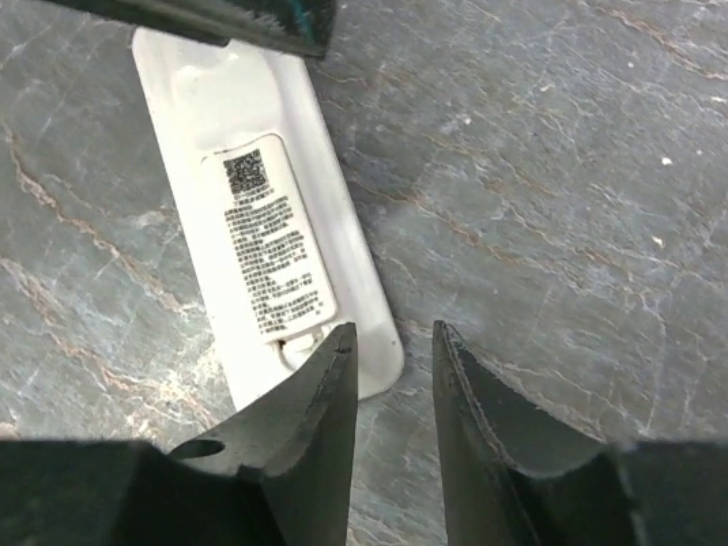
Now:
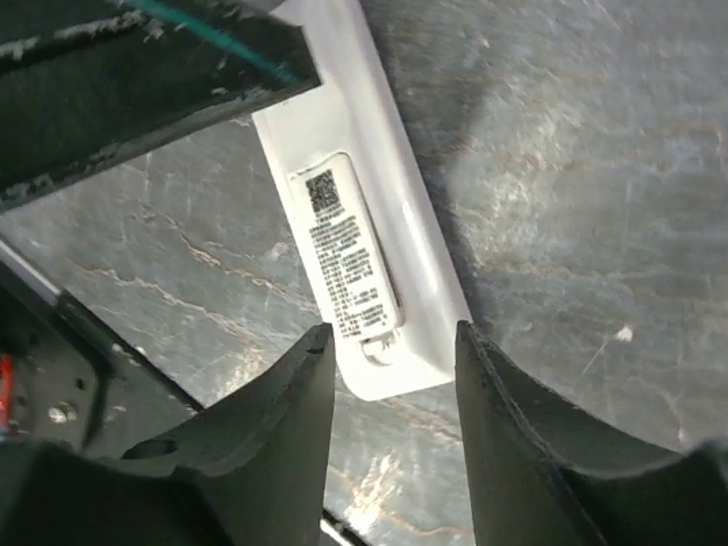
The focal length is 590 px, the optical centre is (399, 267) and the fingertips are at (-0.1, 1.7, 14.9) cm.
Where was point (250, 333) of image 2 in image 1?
[55, 300]
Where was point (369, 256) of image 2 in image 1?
[303, 239]
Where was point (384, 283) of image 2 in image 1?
[320, 271]
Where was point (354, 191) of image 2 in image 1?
[286, 174]
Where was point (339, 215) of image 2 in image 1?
[265, 198]
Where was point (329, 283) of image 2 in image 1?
[247, 271]
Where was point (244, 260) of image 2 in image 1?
[93, 214]
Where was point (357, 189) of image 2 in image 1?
[290, 174]
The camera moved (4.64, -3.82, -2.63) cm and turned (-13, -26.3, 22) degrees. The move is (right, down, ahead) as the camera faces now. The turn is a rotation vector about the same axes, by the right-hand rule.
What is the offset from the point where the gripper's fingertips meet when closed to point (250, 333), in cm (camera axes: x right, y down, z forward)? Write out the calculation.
Same point in image 1: (55, 300)
Lens distortion: small
Without the rotation = (55, 300) rotated by (13, 26.3, -22) degrees = (362, 233)
Disparity in x = 362 - 250 = 112 px
Pixels from centre = 362 - 399 = -37 px
Depth = (focal length * move right - pixels from centre * move ahead) / disparity = (590 * 4.64 - (-37) * (-2.63)) / 112 = (2737.6 - 97.31) / 112 = 2640.29 / 112 = 23.6 cm
Right of the camera = (x - centre x) * depth / focal length = (250 - 399) * 23.6 / 590 = -6.0 cm
Down from the camera = (y - centre y) * depth / focal length = (333 - 267) * 23.6 / 590 = 2.6 cm
Offset = (right, down, depth) - fingertips = (-6.0, 2.6, 23.6) - (-0.1, 1.7, 14.9) = (-5.9, 0.9, 8.7) cm
Between the fingers? no
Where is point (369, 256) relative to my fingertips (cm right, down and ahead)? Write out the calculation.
Same point in image 1: (303, 239)
Lens distortion: small
Without the rotation = (303, 239) rotated by (13, 26.3, -22) degrees = (544, 86)
Disparity in x = 544 - 369 = 175 px
Pixels from centre = 544 - 399 = 145 px
Depth = (focal length * move right - pixels from centre * move ahead) / disparity = (590 * 4.64 - 145 * (-2.63)) / 175 = (2737.6 - (-381.35)) / 175 = 3118.95 / 175 = 17.8 cm
Right of the camera = (x - centre x) * depth / focal length = (369 - 399) * 17.8 / 590 = -0.9 cm
Down from the camera = (y - centre y) * depth / focal length = (256 - 267) * 17.8 / 590 = -0.3 cm
Offset = (right, down, depth) - fingertips = (-0.9, -0.3, 17.8) - (-0.1, 1.7, 14.9) = (-0.8, -2.0, 2.9) cm
Between the fingers? no
